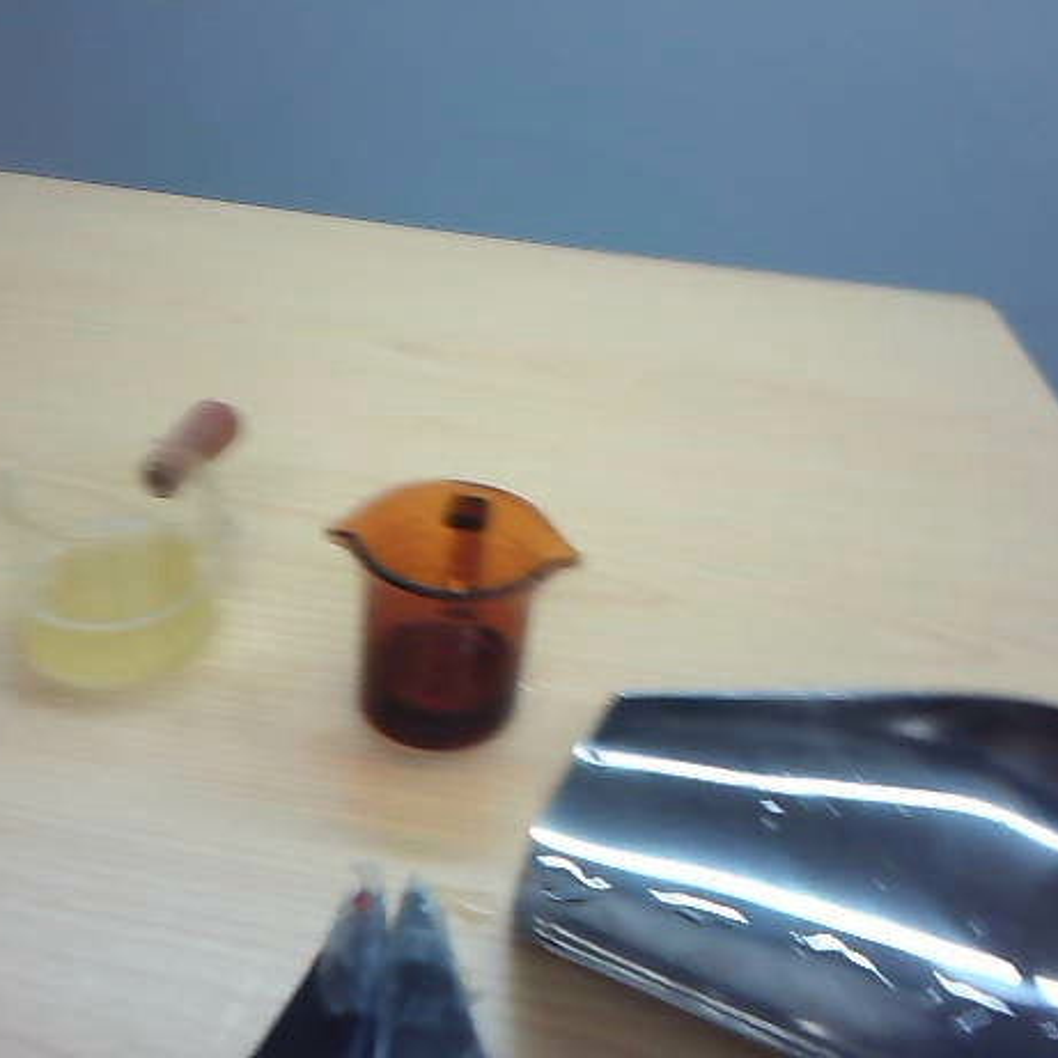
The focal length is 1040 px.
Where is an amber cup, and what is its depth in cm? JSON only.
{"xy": [450, 611], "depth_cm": 27.5}
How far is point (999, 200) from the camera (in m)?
1.65
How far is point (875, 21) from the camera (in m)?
1.53
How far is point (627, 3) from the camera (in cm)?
152.6
